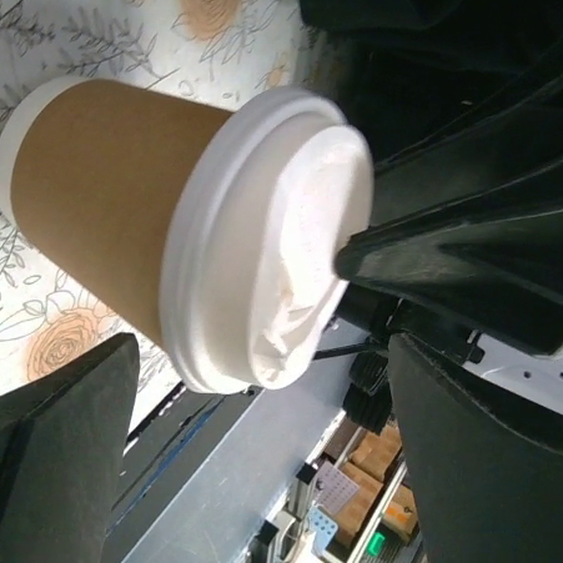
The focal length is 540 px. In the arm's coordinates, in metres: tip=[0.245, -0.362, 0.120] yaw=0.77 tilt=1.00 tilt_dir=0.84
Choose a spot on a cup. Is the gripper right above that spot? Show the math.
Cup: at (191, 204)
Where the gripper would land: (265, 336)
Gap right in the image ≈ -0.004 m
Gap up in the image ≈ 0.043 m
Image right, in the arm's axes = (cos(yaw), sin(yaw)) = (cos(0.77), sin(0.77)) = (0.718, 0.696)
Image up, in the arm's axes = (-sin(yaw), cos(yaw)) = (-0.696, 0.718)
Move = gap right × image right + gap up × image up = -0.004 × (0.718, 0.696) + 0.043 × (-0.696, 0.718) = (-0.033, 0.028) m
Goal = tip + move = (0.245, -0.362) + (-0.033, 0.028) = (0.212, -0.334) m
Length of the move = √((-0.033)² + 0.028²) = 0.043 m
Lined up (within 0.02 m)? 0.043 ≥ 0.02, so no
